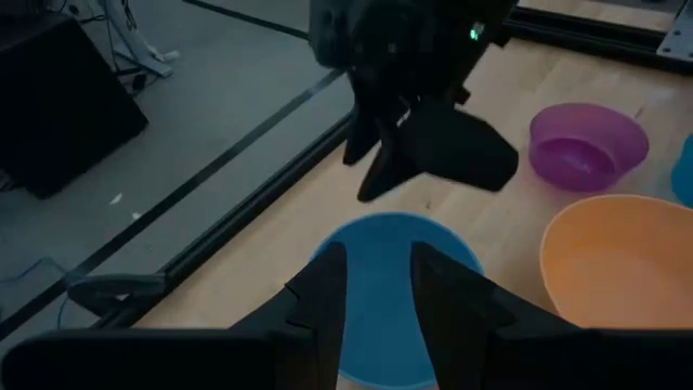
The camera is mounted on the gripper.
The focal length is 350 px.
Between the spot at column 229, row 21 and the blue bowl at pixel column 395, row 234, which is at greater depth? The spot at column 229, row 21 sits farther back.
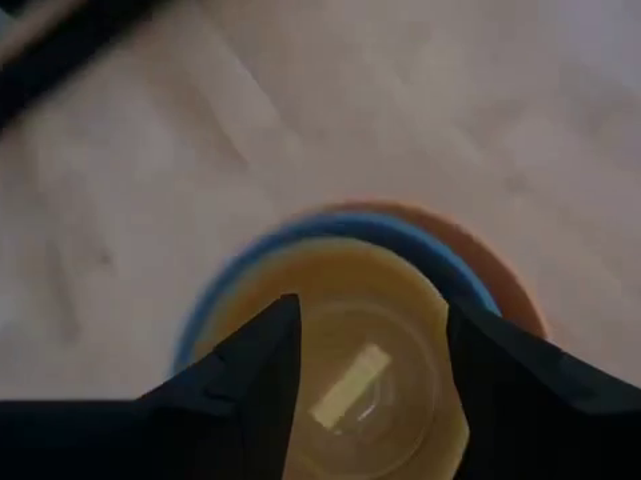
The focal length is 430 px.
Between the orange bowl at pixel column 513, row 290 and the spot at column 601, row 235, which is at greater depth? The spot at column 601, row 235 sits farther back.
